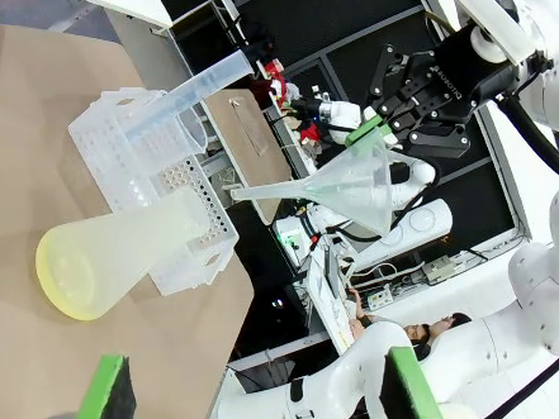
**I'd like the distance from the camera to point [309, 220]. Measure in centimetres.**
About 192.8cm.

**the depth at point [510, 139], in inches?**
It's about 165.2in away.

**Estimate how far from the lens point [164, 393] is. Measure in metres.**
About 0.501m from the camera.

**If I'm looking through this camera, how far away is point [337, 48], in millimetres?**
It's roughly 4304mm from the lens.

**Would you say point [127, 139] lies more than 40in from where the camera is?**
No

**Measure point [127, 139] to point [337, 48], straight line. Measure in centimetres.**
About 411.3cm apart.

